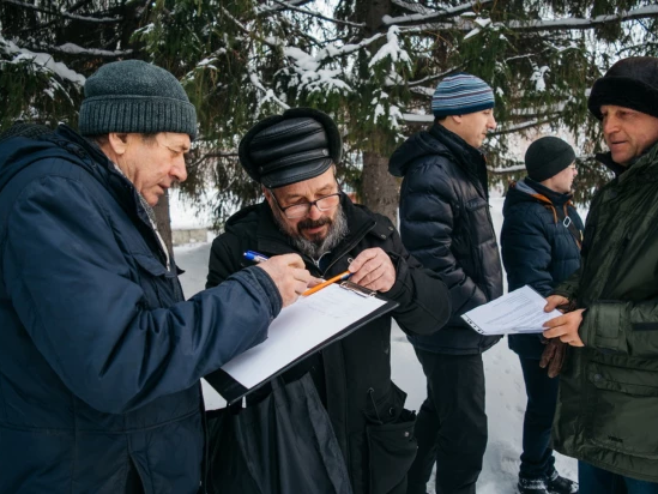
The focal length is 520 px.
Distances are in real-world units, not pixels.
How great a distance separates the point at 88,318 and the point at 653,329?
68.3 inches

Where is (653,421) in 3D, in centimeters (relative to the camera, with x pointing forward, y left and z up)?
(184, -113, -61)

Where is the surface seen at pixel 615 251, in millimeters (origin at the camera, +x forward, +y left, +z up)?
(1965, -1072, -16)

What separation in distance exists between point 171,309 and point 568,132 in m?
5.59

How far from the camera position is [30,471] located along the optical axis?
125cm

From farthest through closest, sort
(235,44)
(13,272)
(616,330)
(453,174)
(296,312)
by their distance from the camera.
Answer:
(235,44) → (453,174) → (616,330) → (296,312) → (13,272)

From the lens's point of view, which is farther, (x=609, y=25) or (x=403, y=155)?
(x=609, y=25)

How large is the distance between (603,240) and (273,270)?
1.41 meters

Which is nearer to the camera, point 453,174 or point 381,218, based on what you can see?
point 381,218

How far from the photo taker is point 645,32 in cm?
495

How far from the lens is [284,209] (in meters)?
1.90

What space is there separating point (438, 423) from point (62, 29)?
16.5 ft

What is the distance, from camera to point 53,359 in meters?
1.12

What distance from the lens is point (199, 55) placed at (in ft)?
13.5

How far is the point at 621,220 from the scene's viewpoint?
6.51ft

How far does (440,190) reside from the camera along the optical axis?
2.74 m

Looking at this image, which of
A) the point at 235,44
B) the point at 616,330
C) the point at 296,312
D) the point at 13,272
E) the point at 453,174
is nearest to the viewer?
the point at 13,272

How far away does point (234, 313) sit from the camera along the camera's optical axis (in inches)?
49.0

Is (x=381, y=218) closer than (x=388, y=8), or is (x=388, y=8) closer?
(x=381, y=218)

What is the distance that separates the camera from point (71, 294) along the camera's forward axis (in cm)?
108

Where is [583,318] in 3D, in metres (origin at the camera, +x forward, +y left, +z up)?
(1.92, -0.93, -0.26)

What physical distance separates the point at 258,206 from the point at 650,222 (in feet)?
4.70

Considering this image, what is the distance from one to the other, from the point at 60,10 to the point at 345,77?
2.92 m
